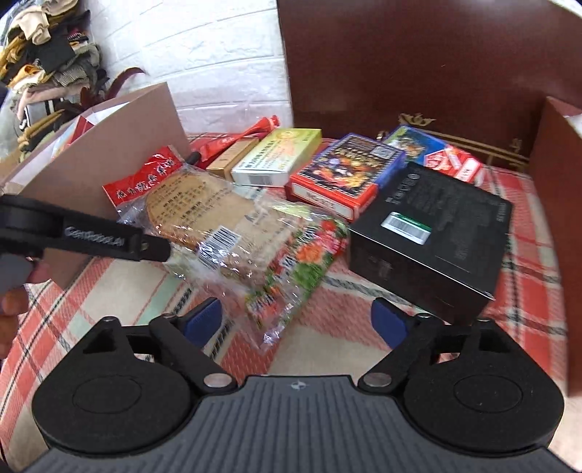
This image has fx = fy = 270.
### Could you check which is nearer to the camera, the pack located at (298, 262) or the point at (299, 181)?
the pack located at (298, 262)

### how far away is the point at (411, 119) from the pack located at (298, 262)
(Unit: metres)
0.264 meters

### Which has the larger distance to the camera, the point at (419, 83) or the point at (272, 314)?
the point at (419, 83)

### Check which of the point at (411, 119) and the point at (423, 48) is farther from the camera.
the point at (411, 119)

### distance camera the point at (481, 130)
(Unit: metres)
0.269 meters

### From this vantage point, how far off is the point at (259, 428)? (Unit: metres)
0.042 meters

### Let me check the distance from the point at (419, 83) to the point at (259, 428). (Unit: metres)
0.354 meters

